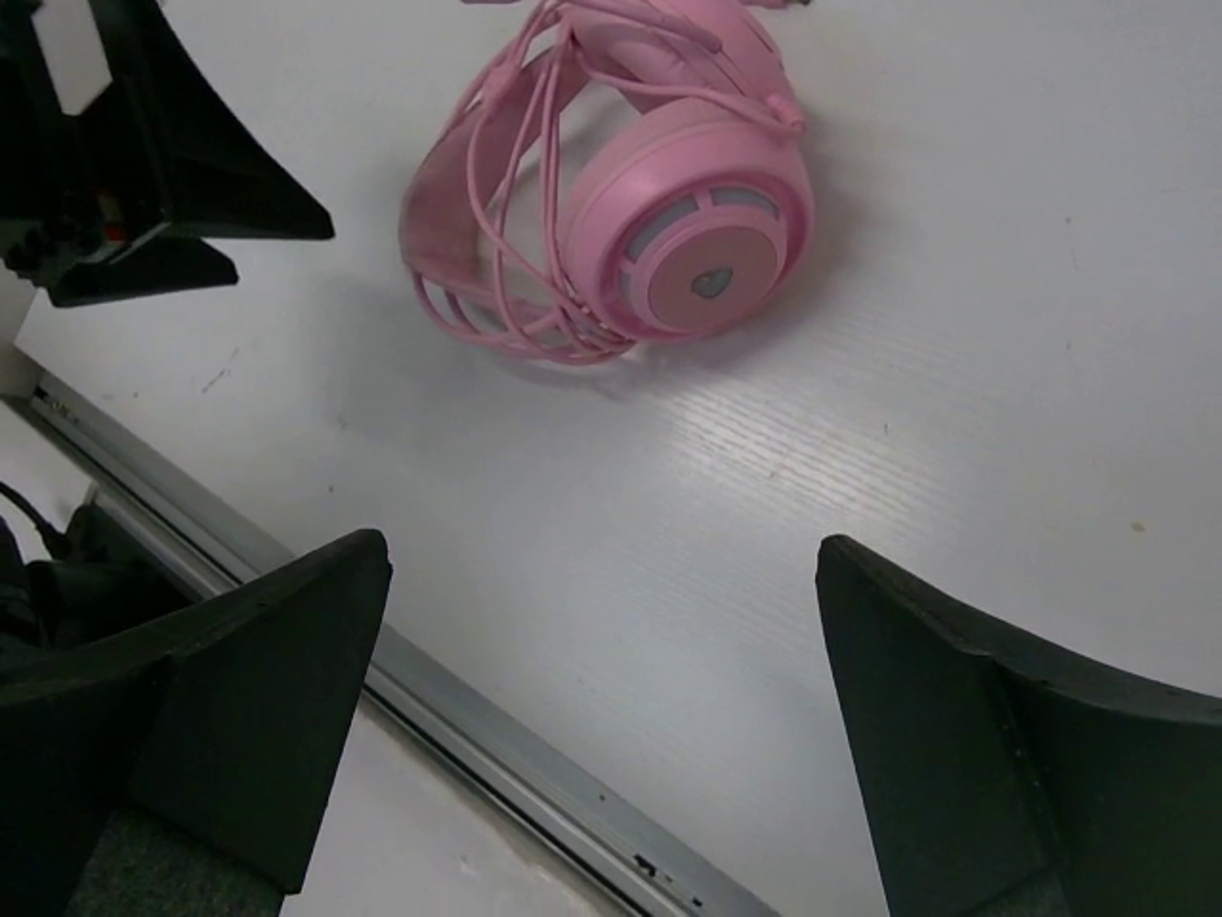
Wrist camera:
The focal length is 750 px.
Would the earcup @ (684, 220) go between two walls 40 mm apart? Yes or no?
no

